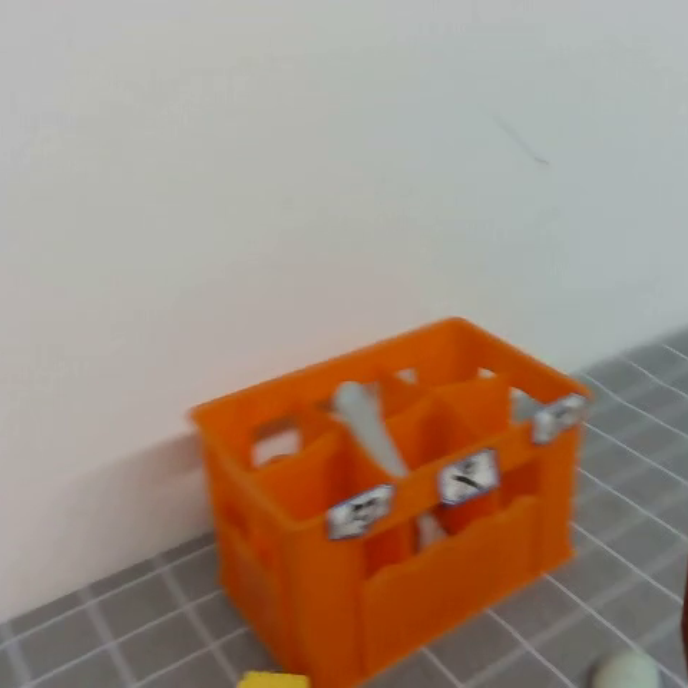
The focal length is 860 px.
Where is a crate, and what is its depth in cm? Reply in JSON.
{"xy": [338, 608], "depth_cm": 46.6}
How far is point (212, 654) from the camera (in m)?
0.515
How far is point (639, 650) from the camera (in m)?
0.487
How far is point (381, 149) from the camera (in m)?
0.575
